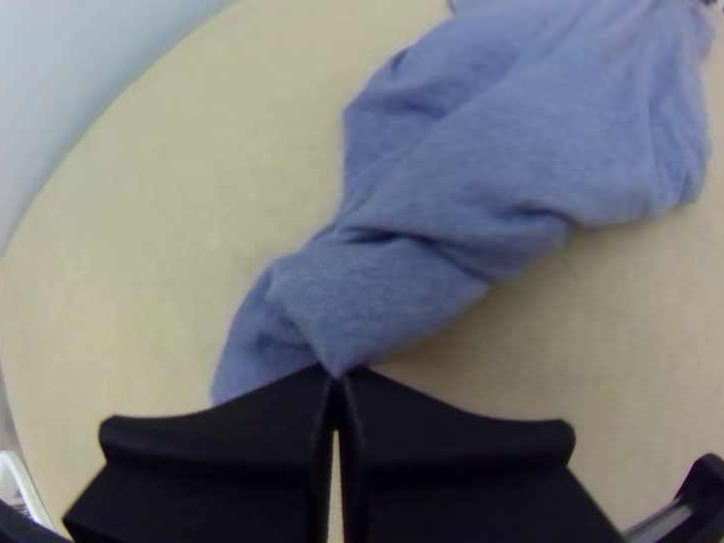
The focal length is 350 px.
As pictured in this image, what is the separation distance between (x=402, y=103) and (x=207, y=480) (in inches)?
7.32

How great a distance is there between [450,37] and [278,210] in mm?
146

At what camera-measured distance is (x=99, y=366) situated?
0.19 metres

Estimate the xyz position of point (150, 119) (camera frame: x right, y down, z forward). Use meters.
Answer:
(-0.183, -0.137, 0.243)

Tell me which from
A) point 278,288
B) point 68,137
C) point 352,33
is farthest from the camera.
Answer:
point 68,137

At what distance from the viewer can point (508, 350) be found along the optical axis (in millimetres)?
149

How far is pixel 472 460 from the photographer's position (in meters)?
0.04

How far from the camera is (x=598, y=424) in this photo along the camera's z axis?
129 mm

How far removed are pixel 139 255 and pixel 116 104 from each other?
0.21m

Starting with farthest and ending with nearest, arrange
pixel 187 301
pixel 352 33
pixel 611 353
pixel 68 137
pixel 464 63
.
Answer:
pixel 68 137 → pixel 352 33 → pixel 187 301 → pixel 464 63 → pixel 611 353

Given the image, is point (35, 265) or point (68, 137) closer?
point (35, 265)

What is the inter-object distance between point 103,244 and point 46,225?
0.13 m

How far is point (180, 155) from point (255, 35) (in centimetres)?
13.6

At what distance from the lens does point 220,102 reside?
0.23 metres

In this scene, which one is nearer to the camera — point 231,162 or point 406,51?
point 406,51

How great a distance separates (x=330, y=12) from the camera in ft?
0.79

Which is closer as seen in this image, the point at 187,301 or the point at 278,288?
the point at 278,288

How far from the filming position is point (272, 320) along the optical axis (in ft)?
0.38

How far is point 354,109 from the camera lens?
183mm

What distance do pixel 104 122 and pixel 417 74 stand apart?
31.9 cm

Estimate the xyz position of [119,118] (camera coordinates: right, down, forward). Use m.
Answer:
(-0.238, -0.156, 0.259)

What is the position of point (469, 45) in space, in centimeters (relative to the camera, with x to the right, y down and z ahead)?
(6.4, -12.9, 16.2)

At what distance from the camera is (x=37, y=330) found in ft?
0.69
